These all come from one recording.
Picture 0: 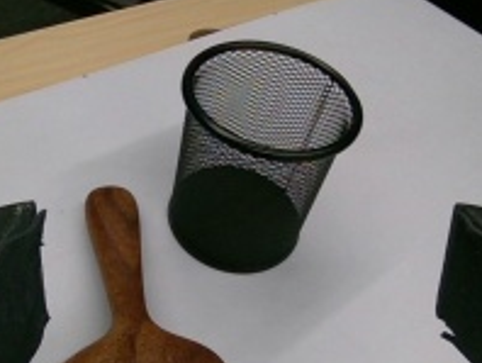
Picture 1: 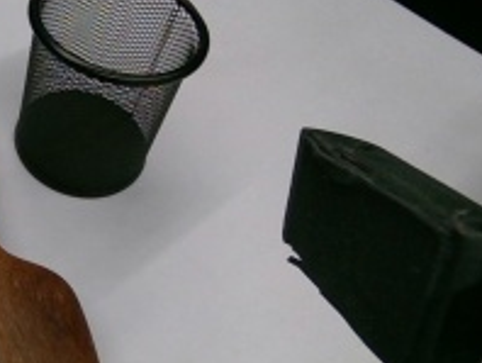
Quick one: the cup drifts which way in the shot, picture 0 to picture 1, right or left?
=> Left
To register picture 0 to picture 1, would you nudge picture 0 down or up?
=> Up
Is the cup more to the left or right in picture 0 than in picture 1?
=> Right
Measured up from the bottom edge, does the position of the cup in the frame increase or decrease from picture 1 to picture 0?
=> Decrease
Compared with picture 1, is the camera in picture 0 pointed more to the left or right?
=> Left
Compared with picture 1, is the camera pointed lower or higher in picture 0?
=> Higher
